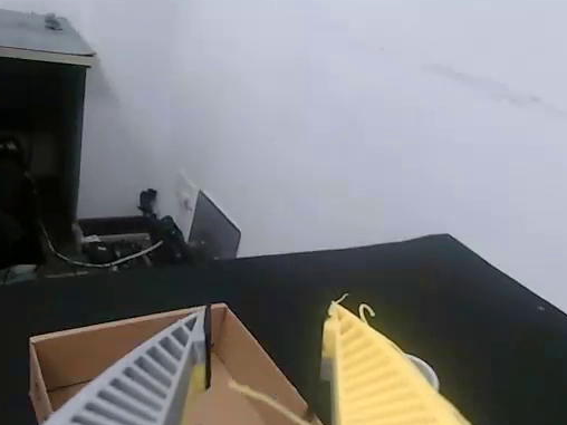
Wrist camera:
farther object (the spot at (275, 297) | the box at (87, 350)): spot at (275, 297)
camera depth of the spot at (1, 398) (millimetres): 394
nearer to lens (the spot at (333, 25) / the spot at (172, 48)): spot at (333, 25)
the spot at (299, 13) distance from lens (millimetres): 1193
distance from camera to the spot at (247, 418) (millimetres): 428
